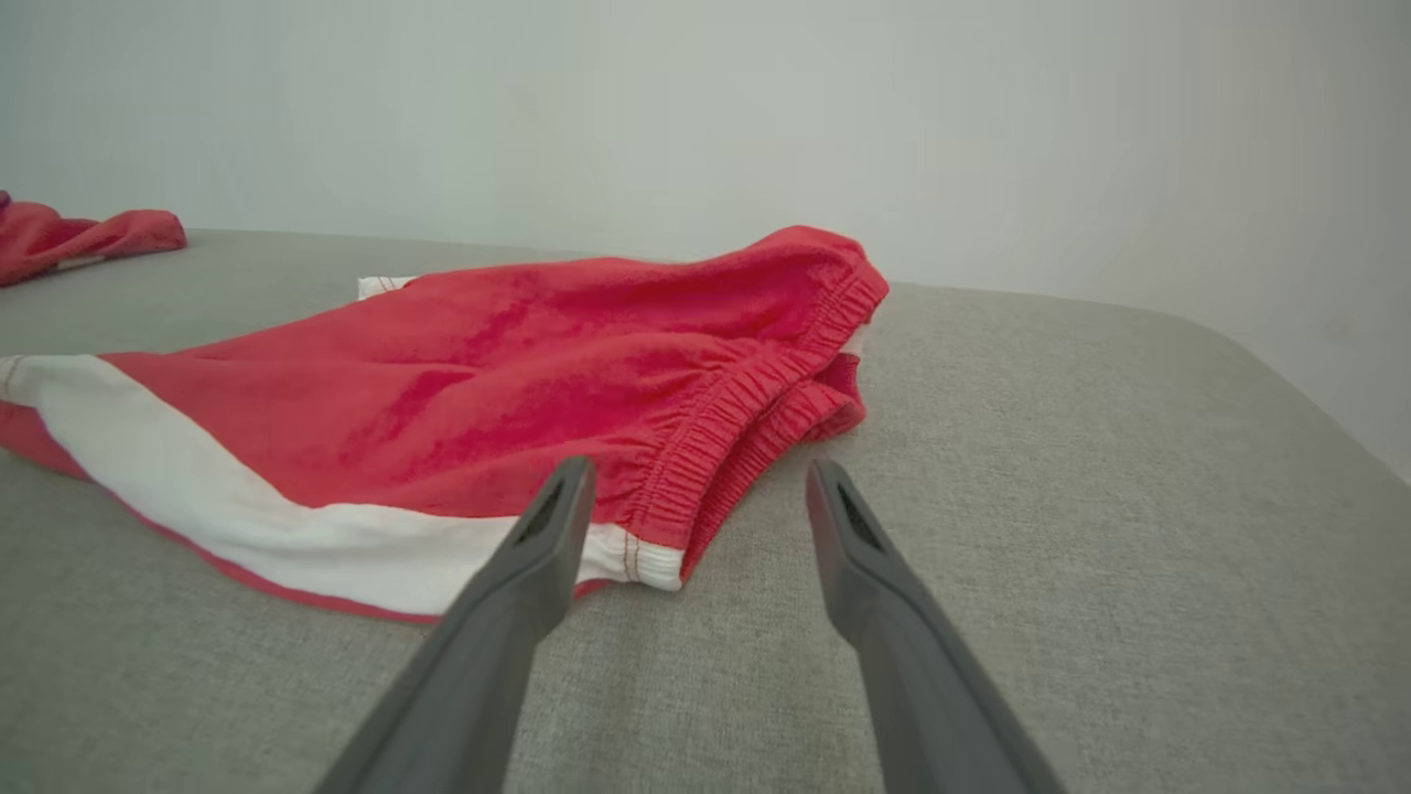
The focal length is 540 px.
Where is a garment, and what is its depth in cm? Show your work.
Location: (335, 444)
Edges: (108, 489), (857, 392)
Size in the image = √((857 − 108)² + (489 − 392)²) = 755 px
Physical size ≈ 27.0 cm
Distance = focal length × physical size ÷ size in the image = 540 × 27.0 ÷ 755 = 19.3 cm
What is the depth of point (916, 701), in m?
0.063
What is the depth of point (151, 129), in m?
0.621
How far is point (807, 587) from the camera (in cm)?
17.3
